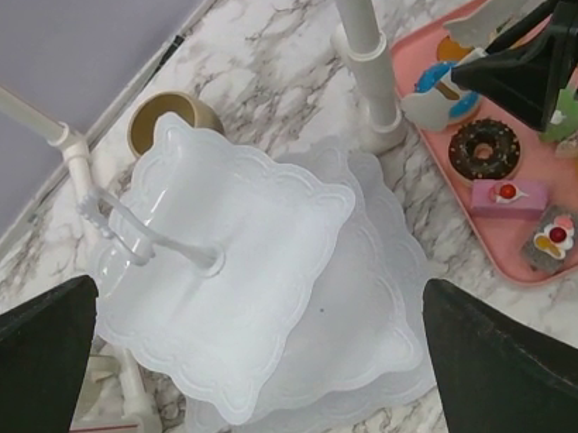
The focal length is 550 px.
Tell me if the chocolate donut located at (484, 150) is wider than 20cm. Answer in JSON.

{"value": false}

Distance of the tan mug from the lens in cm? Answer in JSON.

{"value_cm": 59.7}

